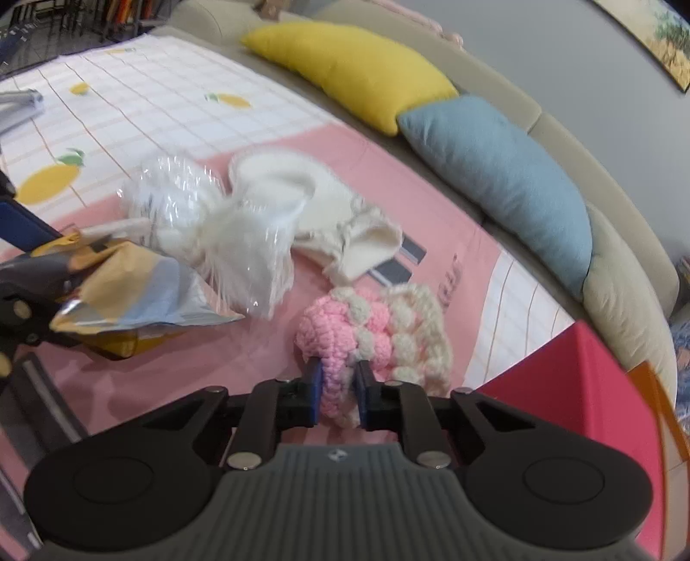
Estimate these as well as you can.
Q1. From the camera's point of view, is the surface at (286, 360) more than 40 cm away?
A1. Nope.

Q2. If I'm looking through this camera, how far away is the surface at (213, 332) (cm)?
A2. About 17.2 cm from the camera.

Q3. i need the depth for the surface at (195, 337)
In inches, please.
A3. Maybe 6.5 in.

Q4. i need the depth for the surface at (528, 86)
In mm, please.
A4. Somewhere near 920 mm.

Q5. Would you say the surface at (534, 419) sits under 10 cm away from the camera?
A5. Yep.

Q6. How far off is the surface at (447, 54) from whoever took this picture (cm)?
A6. It's about 90.6 cm away.

